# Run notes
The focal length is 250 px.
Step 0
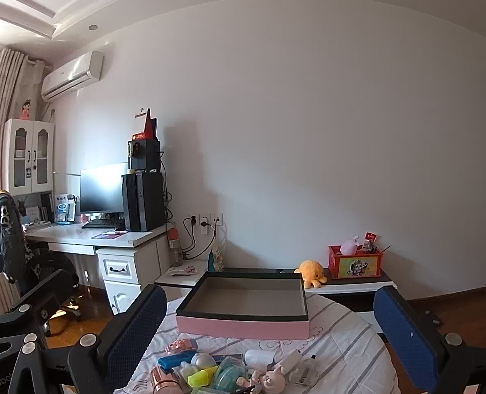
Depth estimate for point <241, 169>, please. 5.6 feet
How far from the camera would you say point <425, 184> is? 4.8 feet
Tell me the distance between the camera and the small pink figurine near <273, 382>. 1.0 feet
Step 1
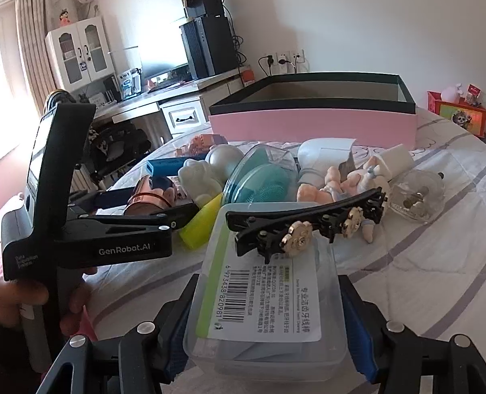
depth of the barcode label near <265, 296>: 0.3 feet
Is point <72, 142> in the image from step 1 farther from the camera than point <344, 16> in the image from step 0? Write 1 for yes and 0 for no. 0
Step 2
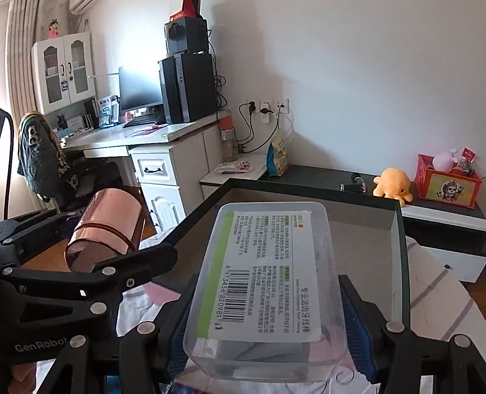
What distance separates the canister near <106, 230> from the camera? 0.4 feet
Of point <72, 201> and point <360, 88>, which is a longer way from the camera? Point <72, 201>
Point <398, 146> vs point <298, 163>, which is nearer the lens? Point <398, 146>
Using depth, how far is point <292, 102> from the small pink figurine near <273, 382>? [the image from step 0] 5.4 feet
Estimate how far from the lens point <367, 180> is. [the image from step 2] 3.8 feet
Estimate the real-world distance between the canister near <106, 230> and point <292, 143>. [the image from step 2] 4.4 feet
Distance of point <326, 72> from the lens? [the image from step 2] 3.7 feet
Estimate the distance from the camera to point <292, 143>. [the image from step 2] 4.5 feet
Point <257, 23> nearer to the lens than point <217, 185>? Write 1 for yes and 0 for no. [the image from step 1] 0
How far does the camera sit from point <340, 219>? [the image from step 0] 5.2 feet
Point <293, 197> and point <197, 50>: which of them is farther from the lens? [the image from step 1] Point <197, 50>
